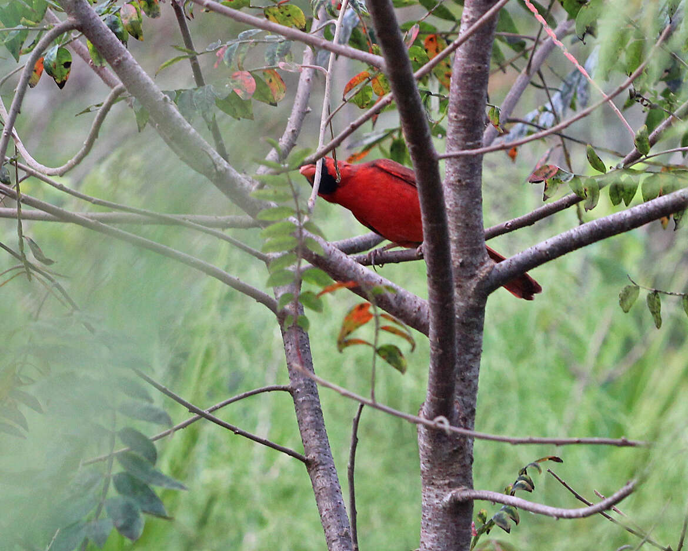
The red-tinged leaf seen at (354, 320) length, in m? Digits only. 0.035
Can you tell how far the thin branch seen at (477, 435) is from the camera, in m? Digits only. 0.657
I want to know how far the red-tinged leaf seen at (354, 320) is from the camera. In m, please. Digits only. 0.720
